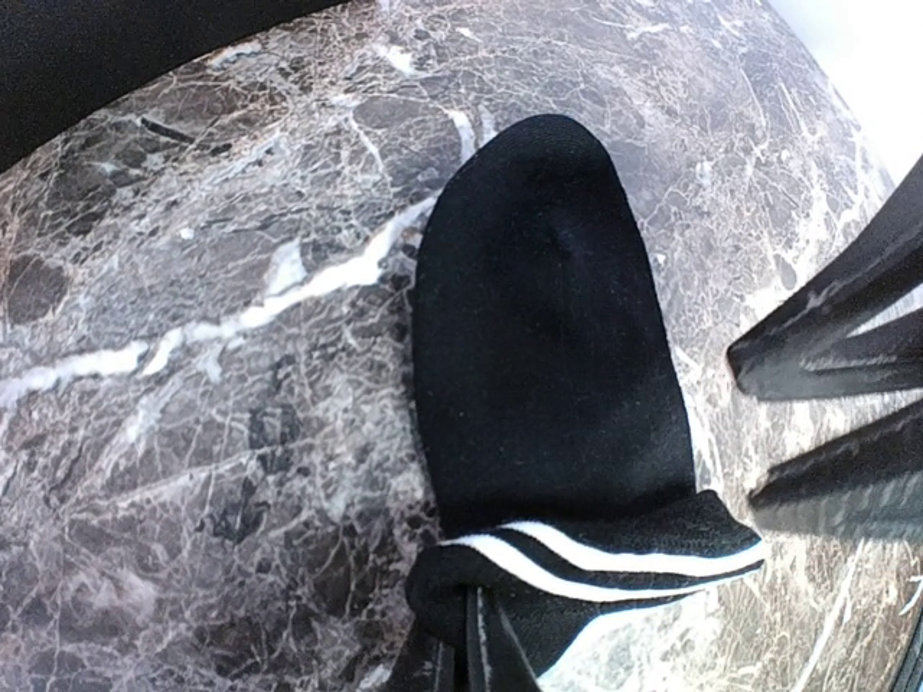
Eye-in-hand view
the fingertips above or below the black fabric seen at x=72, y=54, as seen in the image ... Below
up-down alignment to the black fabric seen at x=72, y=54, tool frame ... Up by 4.6 in
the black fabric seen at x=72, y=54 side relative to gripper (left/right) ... Left
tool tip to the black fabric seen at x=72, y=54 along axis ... 1.2 in
